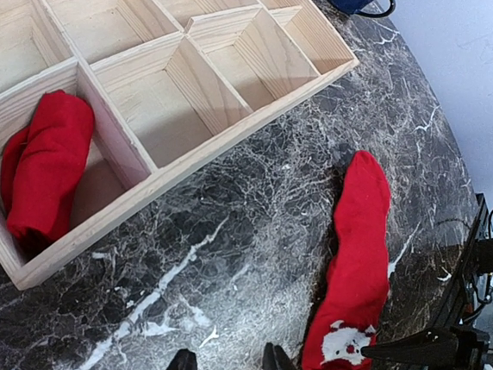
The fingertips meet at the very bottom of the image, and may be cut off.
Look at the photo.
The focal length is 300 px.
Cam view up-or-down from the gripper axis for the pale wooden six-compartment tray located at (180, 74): Up.
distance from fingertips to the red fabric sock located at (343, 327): 0.166 metres.
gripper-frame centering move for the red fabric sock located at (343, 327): 0.096 metres to the right and 0.097 metres down.
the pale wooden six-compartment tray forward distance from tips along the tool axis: 0.153 metres.
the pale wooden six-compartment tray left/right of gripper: Left.
